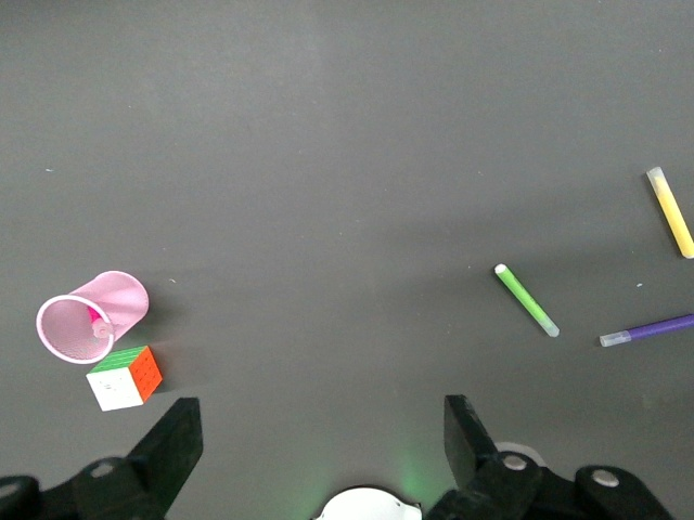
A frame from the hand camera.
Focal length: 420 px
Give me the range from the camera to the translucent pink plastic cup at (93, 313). 0.531 metres
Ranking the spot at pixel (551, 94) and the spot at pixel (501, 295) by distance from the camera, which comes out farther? the spot at pixel (501, 295)
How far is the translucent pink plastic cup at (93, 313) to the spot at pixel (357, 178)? 0.376 metres
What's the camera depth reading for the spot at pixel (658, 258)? 0.544 metres
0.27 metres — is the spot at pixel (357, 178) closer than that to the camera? no
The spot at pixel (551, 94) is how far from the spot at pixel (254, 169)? 0.364 metres
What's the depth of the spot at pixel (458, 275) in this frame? 0.558 metres
